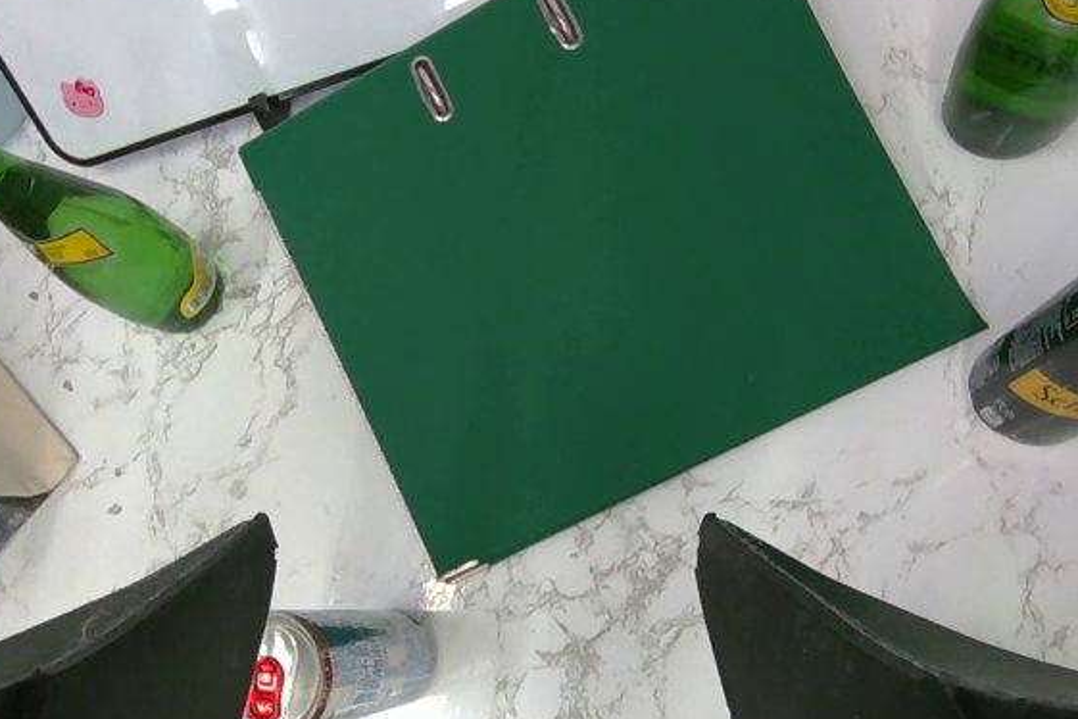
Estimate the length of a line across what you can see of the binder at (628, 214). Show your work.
Physical size ≈ 31.0 cm
Opposite edges: (338, 353), (858, 105)
Size in pixels = √((858 − 338)² + (353 − 105)²) = 576 px
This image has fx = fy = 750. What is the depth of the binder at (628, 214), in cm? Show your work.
Distance from the camera = focal length × physical size / size in pixels = 750 × 31.0 / 576 = 40.4 cm
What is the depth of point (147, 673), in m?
0.10
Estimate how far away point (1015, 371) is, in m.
0.32
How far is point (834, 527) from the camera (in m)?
0.38
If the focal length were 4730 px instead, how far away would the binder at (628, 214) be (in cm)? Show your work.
Distance from the camera = focal length × physical size / size in pixels = 4730 × 31.0 / 576 = 254.6 cm
